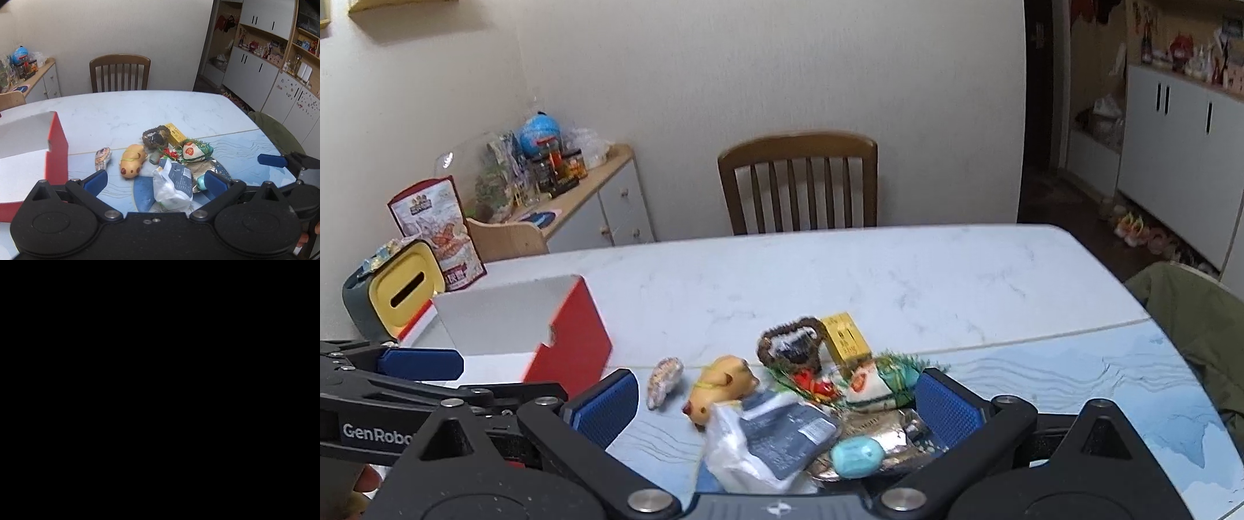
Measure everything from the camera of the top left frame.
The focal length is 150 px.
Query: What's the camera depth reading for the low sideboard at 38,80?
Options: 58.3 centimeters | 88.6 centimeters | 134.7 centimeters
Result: 58.3 centimeters
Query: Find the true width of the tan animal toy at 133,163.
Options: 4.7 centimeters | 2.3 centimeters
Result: 4.7 centimeters
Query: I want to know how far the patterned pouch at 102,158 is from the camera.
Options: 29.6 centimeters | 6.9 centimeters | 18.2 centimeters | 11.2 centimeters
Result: 29.6 centimeters
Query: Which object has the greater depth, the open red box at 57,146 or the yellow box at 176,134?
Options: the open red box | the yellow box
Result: the yellow box
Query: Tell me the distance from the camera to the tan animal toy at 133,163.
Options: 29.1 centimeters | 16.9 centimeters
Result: 29.1 centimeters
